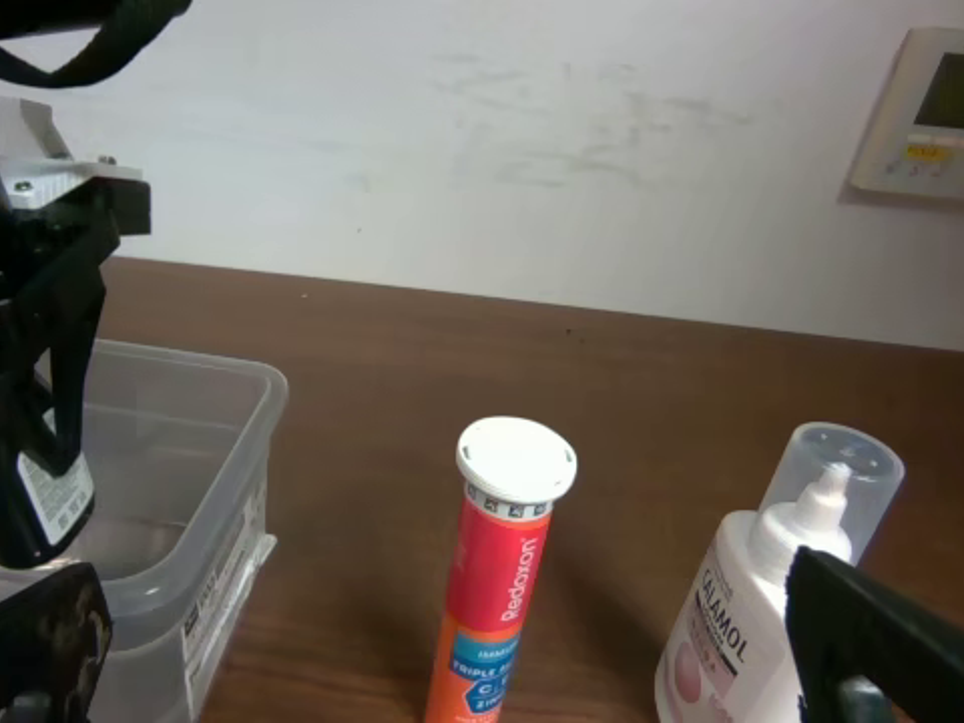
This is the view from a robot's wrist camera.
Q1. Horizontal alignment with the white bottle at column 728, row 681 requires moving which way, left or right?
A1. right

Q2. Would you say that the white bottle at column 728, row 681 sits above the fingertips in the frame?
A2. no

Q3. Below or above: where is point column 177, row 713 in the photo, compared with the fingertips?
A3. below

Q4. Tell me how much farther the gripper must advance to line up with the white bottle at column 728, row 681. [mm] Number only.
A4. 82

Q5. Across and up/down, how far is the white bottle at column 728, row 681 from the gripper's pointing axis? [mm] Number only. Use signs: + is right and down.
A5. [103, 119]

